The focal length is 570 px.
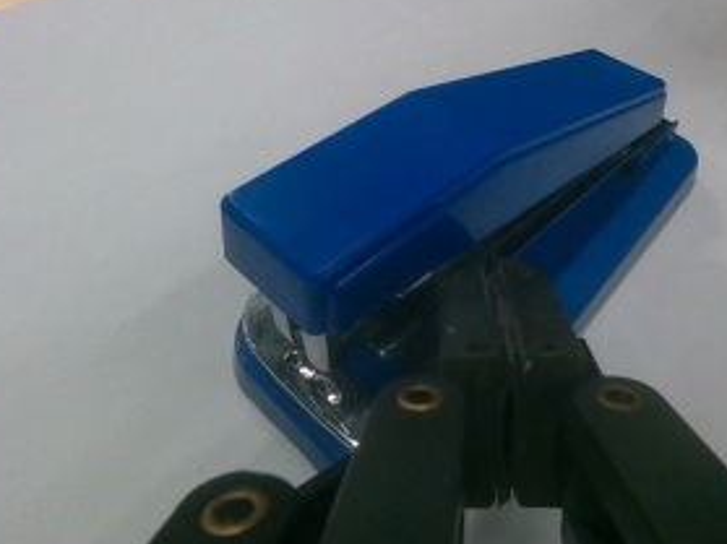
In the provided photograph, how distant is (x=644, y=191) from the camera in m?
0.144

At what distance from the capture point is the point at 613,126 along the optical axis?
0.392 ft

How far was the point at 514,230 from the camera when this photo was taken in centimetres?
10.5

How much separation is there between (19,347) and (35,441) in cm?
2.5

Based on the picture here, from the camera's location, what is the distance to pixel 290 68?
0.201 meters

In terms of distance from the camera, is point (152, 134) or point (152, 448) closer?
point (152, 448)

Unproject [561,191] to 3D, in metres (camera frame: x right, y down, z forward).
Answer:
(0.046, -0.019, 0.127)

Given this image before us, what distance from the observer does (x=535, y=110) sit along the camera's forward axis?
0.346ft

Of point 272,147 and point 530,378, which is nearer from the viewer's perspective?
point 530,378

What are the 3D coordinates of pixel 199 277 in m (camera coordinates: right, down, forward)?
(-0.041, 0.001, 0.149)

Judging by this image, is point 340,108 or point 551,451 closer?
point 551,451

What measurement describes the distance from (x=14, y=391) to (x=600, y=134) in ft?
0.455

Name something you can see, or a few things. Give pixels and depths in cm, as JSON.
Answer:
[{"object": "stapler", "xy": [454, 183], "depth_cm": 8.6}]

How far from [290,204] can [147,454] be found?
0.229ft

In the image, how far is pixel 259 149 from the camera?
0.177 m

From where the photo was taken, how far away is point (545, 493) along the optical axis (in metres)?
0.072

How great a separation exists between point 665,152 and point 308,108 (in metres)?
0.111

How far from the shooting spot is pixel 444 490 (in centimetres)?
5.4
